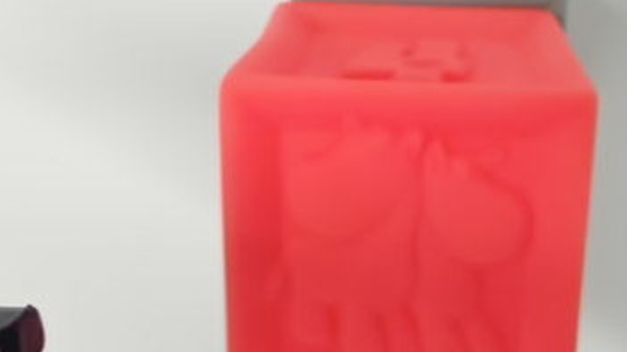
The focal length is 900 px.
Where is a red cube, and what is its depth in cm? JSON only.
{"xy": [409, 147], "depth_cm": 13.2}
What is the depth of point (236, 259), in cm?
13.6
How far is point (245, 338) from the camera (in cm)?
14.0
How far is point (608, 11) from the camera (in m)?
0.232
